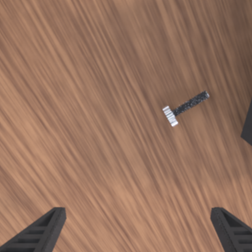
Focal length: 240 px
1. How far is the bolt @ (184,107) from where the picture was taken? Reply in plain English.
Estimated at 14.8 cm.
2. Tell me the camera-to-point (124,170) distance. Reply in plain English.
About 17.3 cm.
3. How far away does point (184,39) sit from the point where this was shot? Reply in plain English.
14.6 cm.
